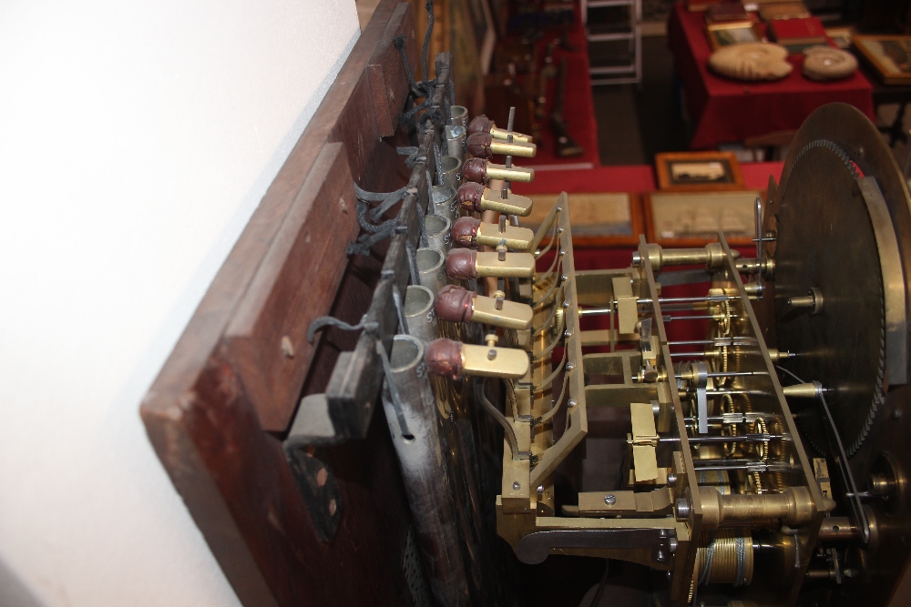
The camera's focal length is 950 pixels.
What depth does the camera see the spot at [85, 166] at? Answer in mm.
975 mm.
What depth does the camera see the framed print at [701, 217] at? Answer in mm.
2536 mm.
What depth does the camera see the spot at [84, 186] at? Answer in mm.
974 mm.
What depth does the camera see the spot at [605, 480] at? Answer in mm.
1848 mm.
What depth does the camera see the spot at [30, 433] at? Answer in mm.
936 mm.
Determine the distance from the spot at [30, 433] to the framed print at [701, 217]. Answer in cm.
196.1 cm.
